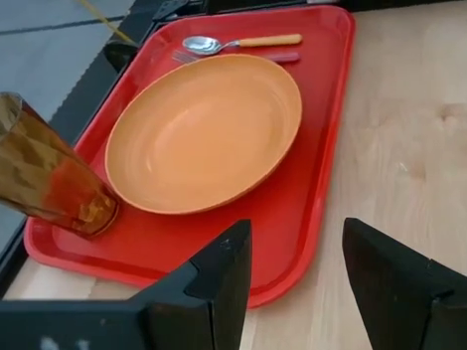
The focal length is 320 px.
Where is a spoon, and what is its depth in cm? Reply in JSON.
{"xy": [203, 45], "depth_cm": 52.8}
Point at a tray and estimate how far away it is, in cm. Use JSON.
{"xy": [148, 242], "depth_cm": 35.7}
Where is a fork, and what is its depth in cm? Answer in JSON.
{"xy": [287, 58], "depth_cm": 47.1}
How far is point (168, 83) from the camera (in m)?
0.457
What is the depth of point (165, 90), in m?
0.456
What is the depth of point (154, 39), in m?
0.570
